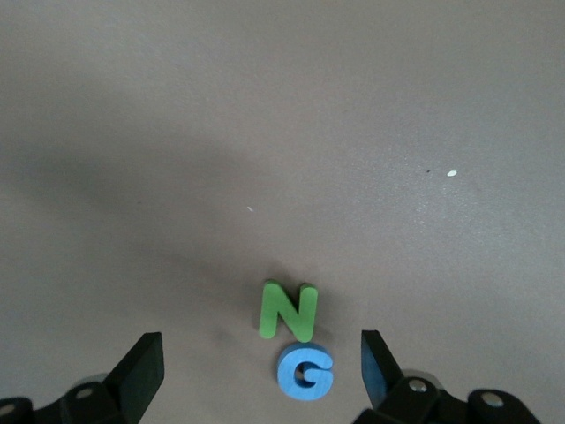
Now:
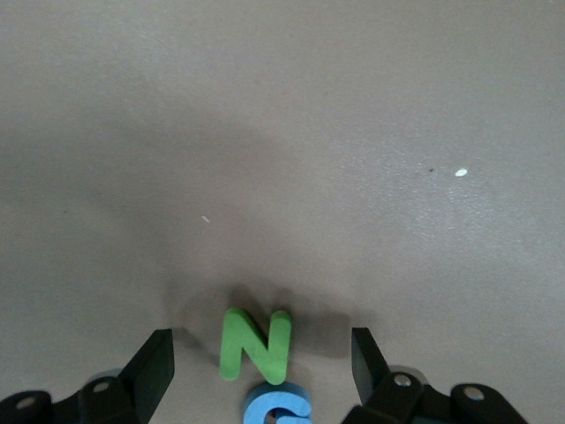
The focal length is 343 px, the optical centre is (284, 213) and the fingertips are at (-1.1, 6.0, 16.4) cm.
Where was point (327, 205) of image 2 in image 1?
[345, 198]
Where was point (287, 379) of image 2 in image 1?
[313, 338]
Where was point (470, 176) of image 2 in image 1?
[459, 176]
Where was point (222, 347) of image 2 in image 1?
[262, 310]
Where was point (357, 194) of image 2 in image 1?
[370, 190]
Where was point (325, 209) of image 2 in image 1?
[344, 202]
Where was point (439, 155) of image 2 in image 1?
[434, 159]
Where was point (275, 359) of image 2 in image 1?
[304, 321]
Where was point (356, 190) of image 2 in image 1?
[369, 186]
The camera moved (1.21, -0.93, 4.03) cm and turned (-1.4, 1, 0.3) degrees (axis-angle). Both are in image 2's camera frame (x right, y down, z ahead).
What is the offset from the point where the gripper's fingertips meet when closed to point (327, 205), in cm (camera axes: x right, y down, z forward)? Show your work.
Match in image 1: (345, 198)
Lens distortion: small
With the camera's turn undone = (345, 198) rotated by (1.4, -1, -0.3) degrees = (339, 189)
Shift in y = 189 - 205 = -16 px
Pixels from centre = 189 - 213 = -24 px
Depth = (focal length * move down - pixels from centre * move ahead) / shift = (343 * (-0.93) - (-24) * 4.03) / (-16) = (-318.99 - (-96.72)) / (-16) = -222.27 / (-16) = 13.9 cm
Right of the camera = (x - centre x) * depth / focal length = (327 - 284) * 13.9 / 343 = 1.7 cm
Down from the camera = (y - centre y) * depth / focal length = (205 - 213) * 13.9 / 343 = -0.3 cm
Offset = (right, down, depth) - fingertips = (1.7, -0.3, 13.9) - (-1.1, 6.0, 16.4) = (2.8, -6.3, -2.5) cm
Would closing now pinch that exact spot? no
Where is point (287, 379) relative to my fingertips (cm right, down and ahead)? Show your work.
Match in image 1: (313, 338)
Lens distortion: small
With the camera's turn undone = (313, 338) rotated by (1.4, -1, -0.3) degrees = (307, 328)
Shift in y = 328 - 379 = -51 px
Pixels from centre = 328 - 213 = 115 px
Depth = (focal length * move down - pixels from centre * move ahead) / shift = (343 * (-0.93) - 115 * 4.03) / (-51) = (-318.99 - 463.45) / (-51) = -782.44 / (-51) = 15.3 cm
Right of the camera = (x - centre x) * depth / focal length = (287 - 284) * 15.3 / 343 = 0.1 cm
Down from the camera = (y - centre y) * depth / focal length = (379 - 213) * 15.3 / 343 = 7.4 cm
Offset = (right, down, depth) - fingertips = (0.1, 7.4, 15.3) - (-1.1, 6.0, 16.4) = (1.2, 1.4, -1.1) cm
Would closing now pinch that exact spot? maybe
